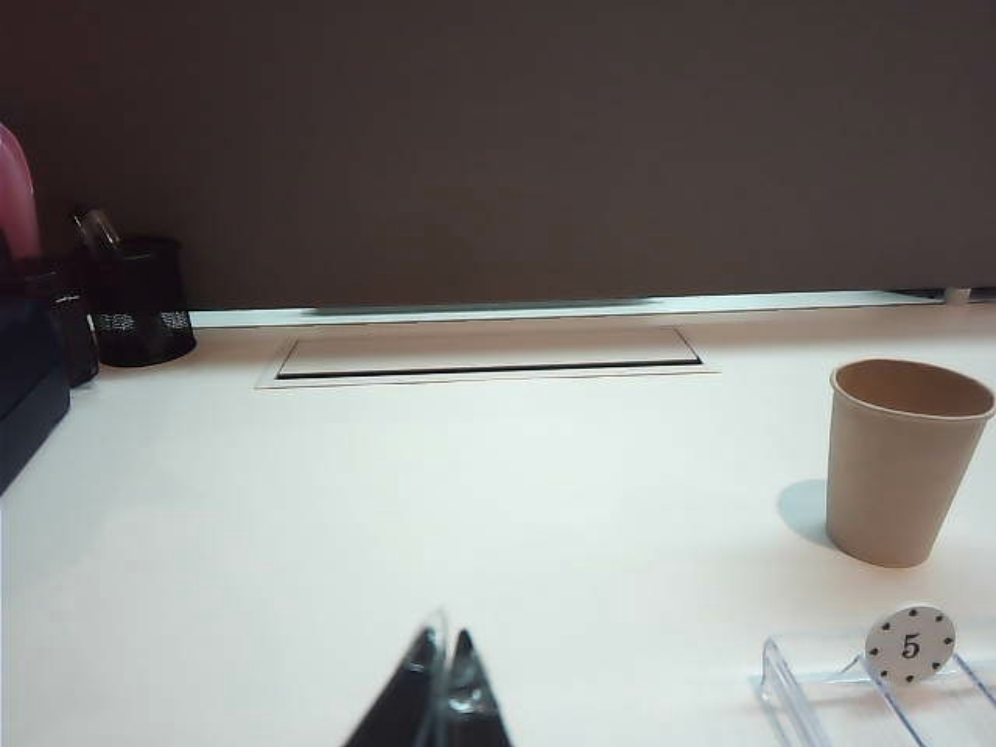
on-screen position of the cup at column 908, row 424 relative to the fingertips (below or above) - above
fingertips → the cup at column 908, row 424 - 11.7 in
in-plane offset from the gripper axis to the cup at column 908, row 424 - 7.4 in right; 3.8 in down
